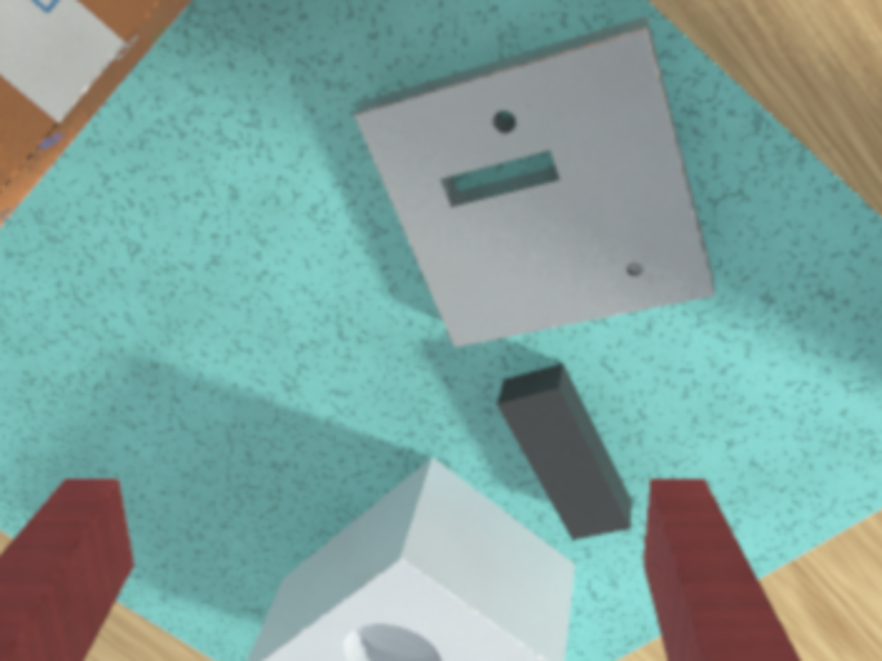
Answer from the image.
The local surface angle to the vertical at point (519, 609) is 0°.
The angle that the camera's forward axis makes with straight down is 37°.
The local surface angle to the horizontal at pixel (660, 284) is 0°.
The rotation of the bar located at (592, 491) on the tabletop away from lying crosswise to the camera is 63°.
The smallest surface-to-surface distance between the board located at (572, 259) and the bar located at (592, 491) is 2 cm.
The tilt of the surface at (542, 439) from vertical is 90°.
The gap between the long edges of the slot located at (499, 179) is 1 cm.
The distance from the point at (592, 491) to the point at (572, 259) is 9 cm.
